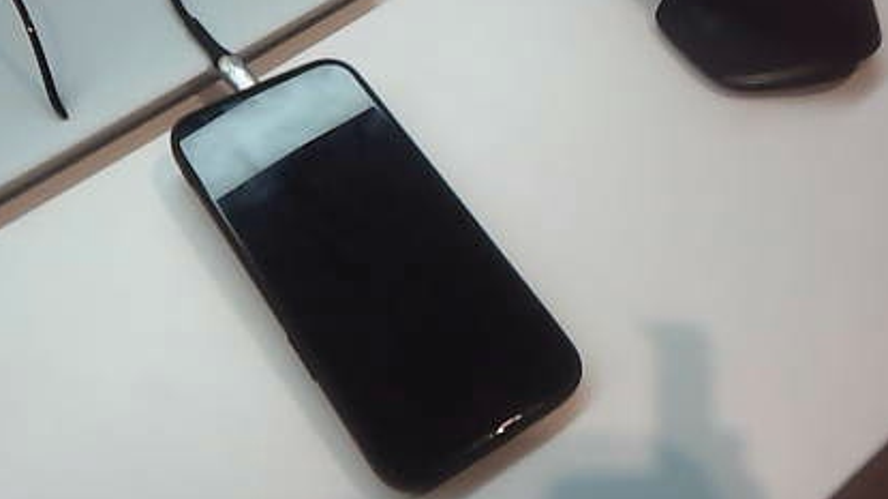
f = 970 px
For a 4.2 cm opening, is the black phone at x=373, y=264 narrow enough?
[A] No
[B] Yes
[A] No
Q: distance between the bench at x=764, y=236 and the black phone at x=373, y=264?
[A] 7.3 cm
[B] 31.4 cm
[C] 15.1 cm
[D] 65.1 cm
[C] 15.1 cm
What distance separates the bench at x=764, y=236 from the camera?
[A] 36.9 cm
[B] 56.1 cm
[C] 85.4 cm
[A] 36.9 cm
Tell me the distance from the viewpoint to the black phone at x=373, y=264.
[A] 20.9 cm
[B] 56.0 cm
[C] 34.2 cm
[C] 34.2 cm
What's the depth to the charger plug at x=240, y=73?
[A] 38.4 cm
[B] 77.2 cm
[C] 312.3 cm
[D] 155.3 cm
[A] 38.4 cm
